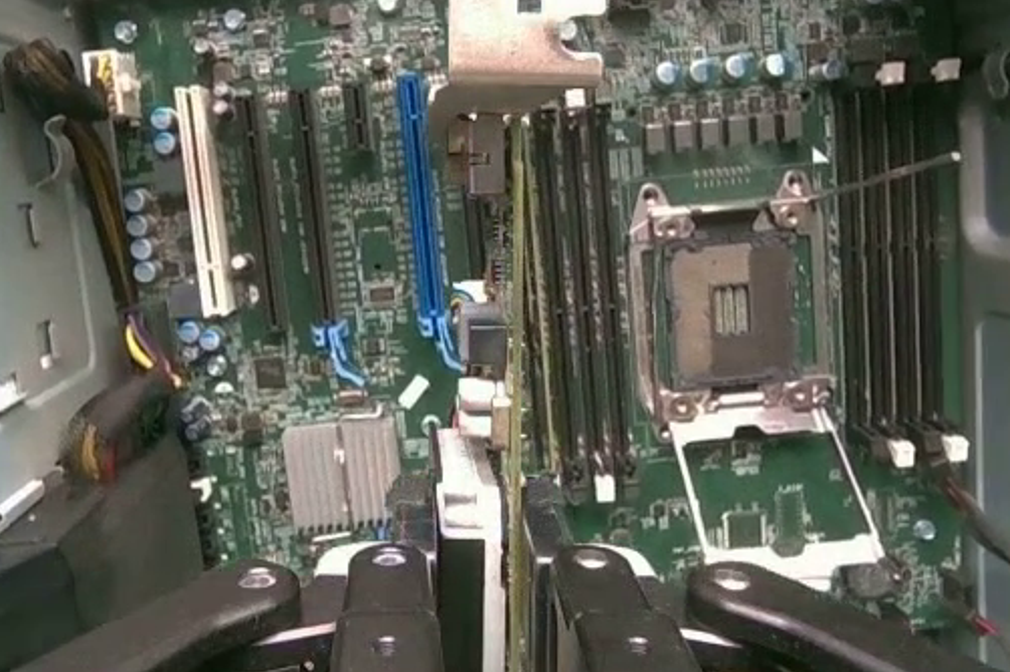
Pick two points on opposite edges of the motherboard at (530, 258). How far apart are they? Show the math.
Physical span ≈ 31.7 cm
Edge pixels: (136, 276), (954, 240)
Apparent span = √((954 - 136)² + (276 - 240)²) = 819 px
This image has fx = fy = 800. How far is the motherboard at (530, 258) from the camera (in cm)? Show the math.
Depth = focal length × physical span / apparent span = 800 × 31.7 / 819 = 31.0 cm
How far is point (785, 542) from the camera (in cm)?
32.0
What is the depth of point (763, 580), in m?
0.100
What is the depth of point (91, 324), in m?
0.286
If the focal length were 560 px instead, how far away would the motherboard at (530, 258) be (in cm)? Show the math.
Depth = focal length × physical span / apparent span = 560 × 31.7 / 819 = 21.7 cm
